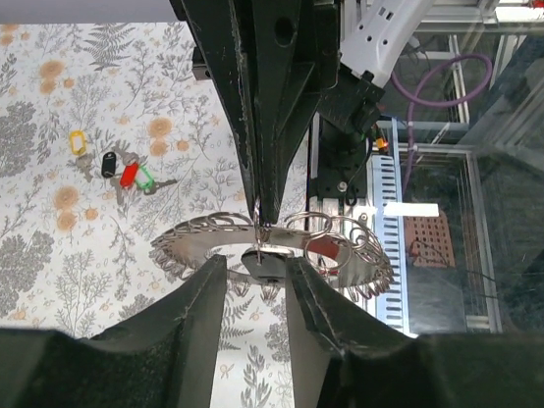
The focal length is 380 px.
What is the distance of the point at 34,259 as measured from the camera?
1.760ft

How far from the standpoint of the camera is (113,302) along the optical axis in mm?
504

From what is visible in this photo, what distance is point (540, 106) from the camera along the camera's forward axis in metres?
0.605

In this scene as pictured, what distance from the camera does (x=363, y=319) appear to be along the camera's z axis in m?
0.084

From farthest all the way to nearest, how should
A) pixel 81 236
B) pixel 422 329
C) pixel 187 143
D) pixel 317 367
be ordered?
pixel 187 143 > pixel 81 236 > pixel 422 329 > pixel 317 367

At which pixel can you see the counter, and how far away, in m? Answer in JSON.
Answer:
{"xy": [25, 270], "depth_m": 0.531}

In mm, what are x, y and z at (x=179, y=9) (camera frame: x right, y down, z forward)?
(-40, -83, 163)

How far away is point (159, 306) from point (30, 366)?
0.062m

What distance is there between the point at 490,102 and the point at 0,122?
0.819m

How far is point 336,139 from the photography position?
1.790ft

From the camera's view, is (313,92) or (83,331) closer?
(313,92)

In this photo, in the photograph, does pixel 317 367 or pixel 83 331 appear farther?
pixel 83 331

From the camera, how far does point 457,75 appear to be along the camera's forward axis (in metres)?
0.639

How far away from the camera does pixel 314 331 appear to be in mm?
76

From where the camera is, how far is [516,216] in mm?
528

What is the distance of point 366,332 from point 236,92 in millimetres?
113

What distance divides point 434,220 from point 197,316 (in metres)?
0.506

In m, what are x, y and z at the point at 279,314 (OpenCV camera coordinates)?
(0.009, 0.142, 0.486)

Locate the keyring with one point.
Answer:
(192, 242)
